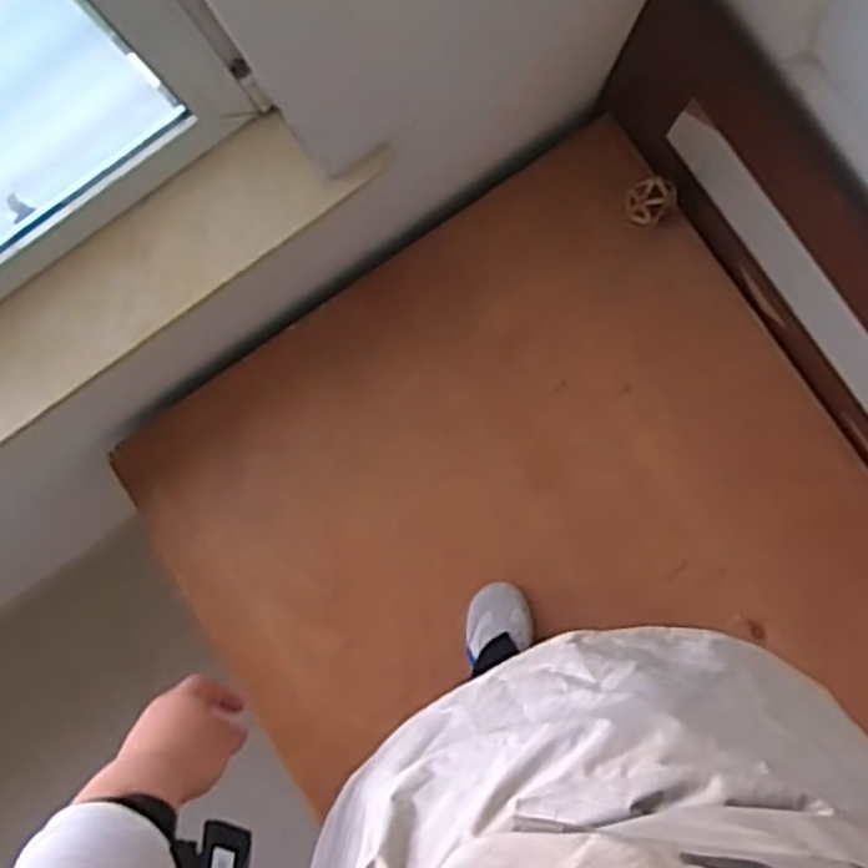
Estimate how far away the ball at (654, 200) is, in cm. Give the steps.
Edges: (625, 200), (677, 200)
Real size: about 7.8 cm
Apparent size = 677 - 625 = 52 px
Focal length: about 890 px
Distance = focal length * real size / apparent size = 890 * 7.8 / 52 = 133.5 cm
